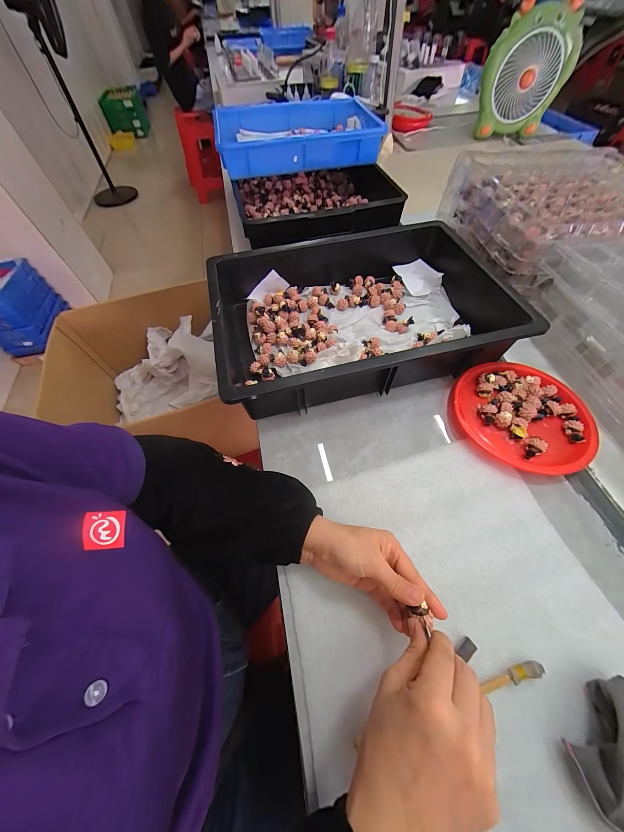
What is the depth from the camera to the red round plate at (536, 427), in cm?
38.8
